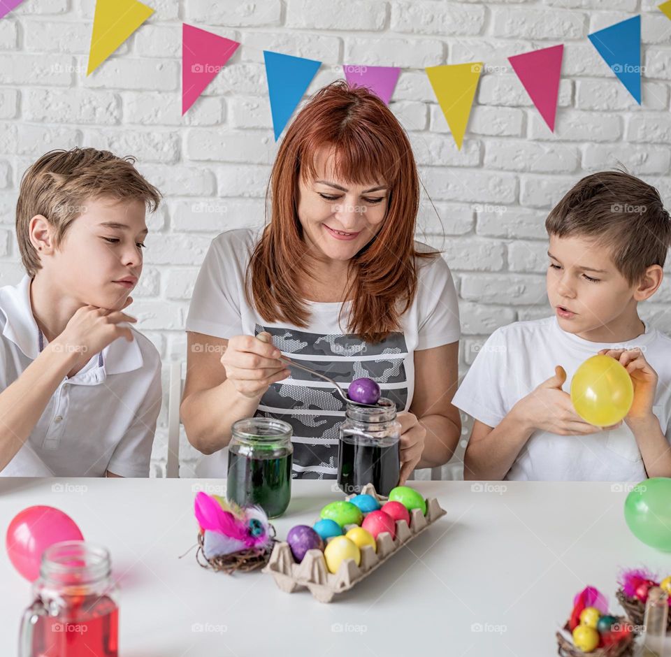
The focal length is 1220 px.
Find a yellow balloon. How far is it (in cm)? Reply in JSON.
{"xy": [602, 391], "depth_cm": 175.0}
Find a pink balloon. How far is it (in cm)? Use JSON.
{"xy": [37, 537], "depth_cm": 140.7}
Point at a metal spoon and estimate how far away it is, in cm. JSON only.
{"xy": [316, 374], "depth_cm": 180.0}
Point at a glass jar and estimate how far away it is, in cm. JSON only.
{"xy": [261, 464], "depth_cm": 157.1}
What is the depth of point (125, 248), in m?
1.975
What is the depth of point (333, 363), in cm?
208.3
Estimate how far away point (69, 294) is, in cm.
198.2
